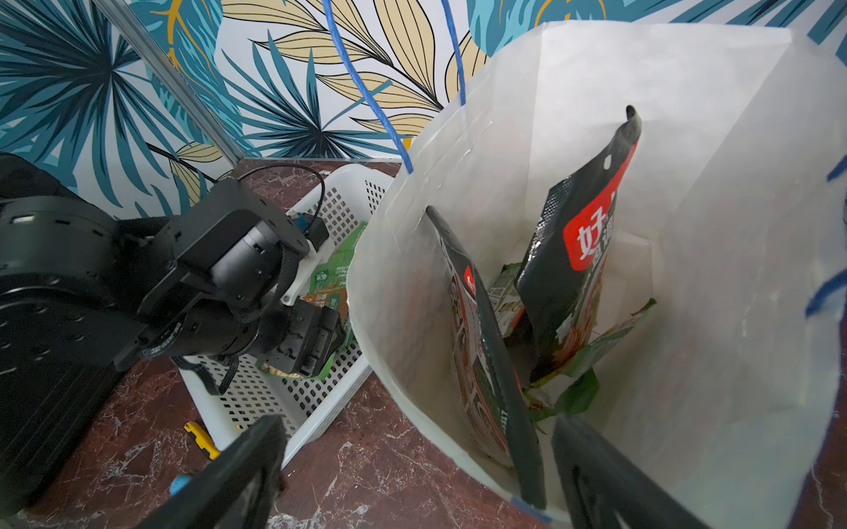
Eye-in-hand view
If the left half of the photo were blacked out, could you still see the part of the bag at (719, 379)?
Answer: yes
In a vertically flipped version of this photo, is the basket at (227, 417) on the left or right?
Answer: left
